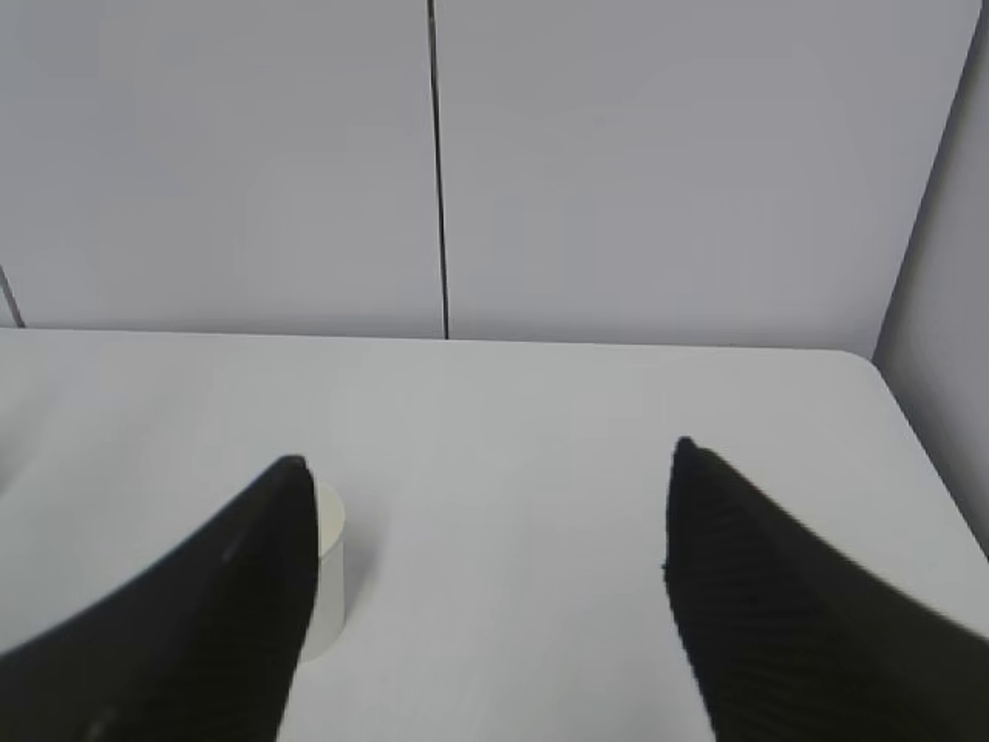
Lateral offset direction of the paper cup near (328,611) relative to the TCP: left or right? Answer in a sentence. Relative to the end effector, the paper cup near (328,611) falls on the left.
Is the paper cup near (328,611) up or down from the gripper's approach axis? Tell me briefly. Go down.
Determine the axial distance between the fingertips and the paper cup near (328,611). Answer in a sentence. The paper cup near (328,611) lies ahead of the gripper tips, along the gripper axis, by 22.9 cm.
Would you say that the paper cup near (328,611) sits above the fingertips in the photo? No.
